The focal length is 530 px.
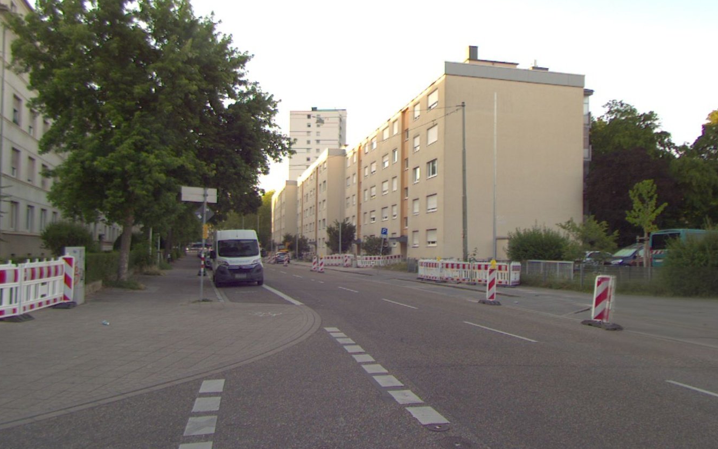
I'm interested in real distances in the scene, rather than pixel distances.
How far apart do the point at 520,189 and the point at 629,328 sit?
32217mm

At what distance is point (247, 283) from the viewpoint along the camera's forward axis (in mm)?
22580

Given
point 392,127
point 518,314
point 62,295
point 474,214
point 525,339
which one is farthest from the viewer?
point 392,127

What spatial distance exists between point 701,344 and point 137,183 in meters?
15.6

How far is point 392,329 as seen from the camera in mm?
10153

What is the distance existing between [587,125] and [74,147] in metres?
45.2

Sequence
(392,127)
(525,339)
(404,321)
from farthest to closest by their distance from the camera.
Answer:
(392,127)
(404,321)
(525,339)

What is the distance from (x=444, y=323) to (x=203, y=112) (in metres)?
12.9

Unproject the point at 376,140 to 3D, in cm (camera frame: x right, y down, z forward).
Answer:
(196, -908, 6014)

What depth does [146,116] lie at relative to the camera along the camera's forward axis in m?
17.7

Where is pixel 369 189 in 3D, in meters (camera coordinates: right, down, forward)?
(1.18, -4.01, 63.76)

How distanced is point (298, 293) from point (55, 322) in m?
8.62

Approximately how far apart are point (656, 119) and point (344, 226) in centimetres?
3326

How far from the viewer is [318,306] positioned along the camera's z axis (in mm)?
14091

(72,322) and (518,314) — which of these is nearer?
(72,322)

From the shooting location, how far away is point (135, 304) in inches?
527

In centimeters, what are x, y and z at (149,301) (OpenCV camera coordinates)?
(-588, 207, 1476)

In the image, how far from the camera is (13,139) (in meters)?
31.3

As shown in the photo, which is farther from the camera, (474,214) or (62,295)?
(474,214)

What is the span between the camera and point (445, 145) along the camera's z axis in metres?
41.9

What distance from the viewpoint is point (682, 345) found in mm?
10063

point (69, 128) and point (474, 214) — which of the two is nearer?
point (69, 128)

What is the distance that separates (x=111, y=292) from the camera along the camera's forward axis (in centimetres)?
1720
